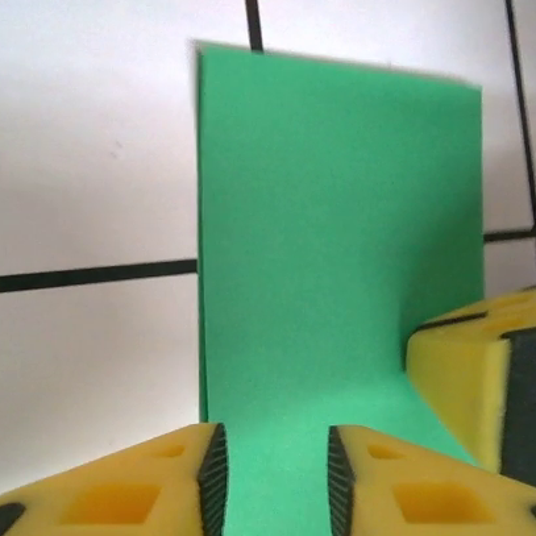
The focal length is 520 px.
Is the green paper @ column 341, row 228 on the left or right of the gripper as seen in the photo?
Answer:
Right
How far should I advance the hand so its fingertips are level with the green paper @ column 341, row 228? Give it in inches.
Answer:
2.8 in
